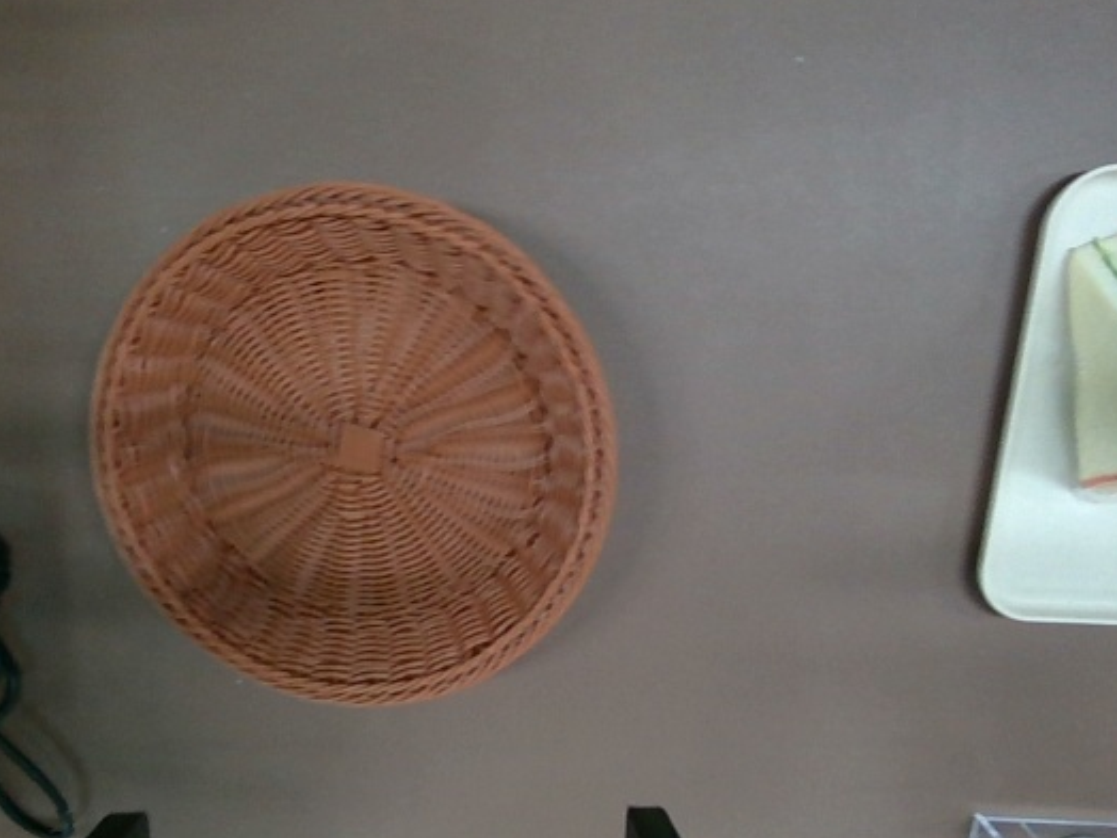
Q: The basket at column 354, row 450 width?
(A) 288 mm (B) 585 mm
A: A
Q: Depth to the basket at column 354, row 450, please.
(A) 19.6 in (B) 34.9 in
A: A
